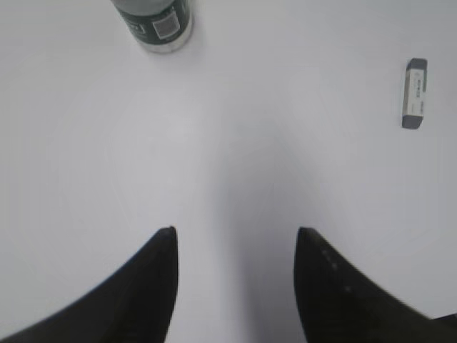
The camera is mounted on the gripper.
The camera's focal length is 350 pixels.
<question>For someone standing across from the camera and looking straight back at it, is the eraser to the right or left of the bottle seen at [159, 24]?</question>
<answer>Left</answer>
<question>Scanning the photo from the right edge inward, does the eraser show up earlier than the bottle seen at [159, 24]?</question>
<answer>Yes</answer>
